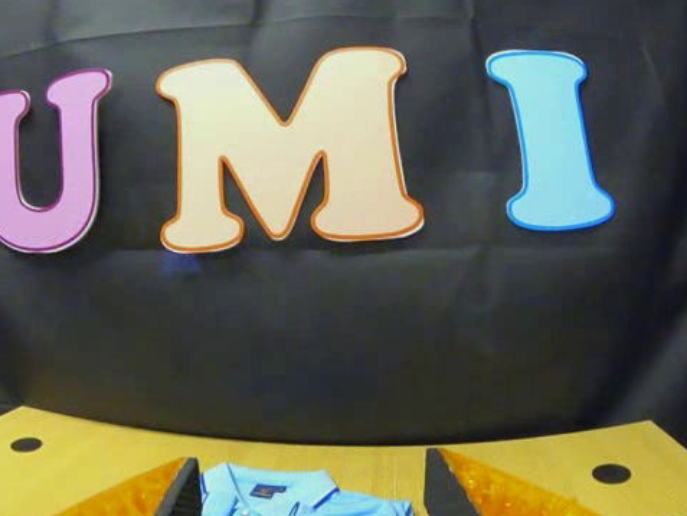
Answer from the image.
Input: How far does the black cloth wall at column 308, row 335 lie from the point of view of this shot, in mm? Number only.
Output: 611
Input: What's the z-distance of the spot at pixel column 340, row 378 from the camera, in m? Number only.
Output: 0.617
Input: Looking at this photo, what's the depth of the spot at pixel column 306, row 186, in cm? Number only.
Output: 60.0
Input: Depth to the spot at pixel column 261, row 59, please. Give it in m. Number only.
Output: 0.617
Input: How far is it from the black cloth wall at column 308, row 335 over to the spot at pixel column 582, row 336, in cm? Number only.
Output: 40.0
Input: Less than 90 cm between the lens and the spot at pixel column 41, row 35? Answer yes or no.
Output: Yes
